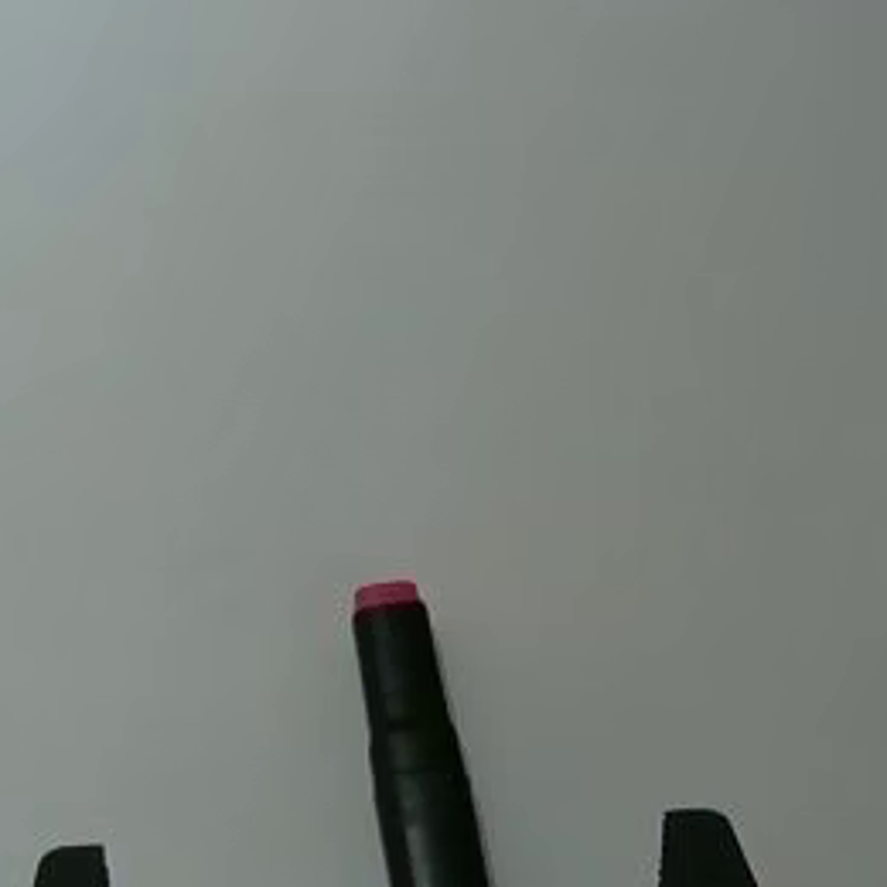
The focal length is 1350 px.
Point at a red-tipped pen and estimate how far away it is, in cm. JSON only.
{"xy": [404, 718], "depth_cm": 24.2}
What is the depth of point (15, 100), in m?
0.356
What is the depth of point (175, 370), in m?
0.307
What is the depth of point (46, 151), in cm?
34.5
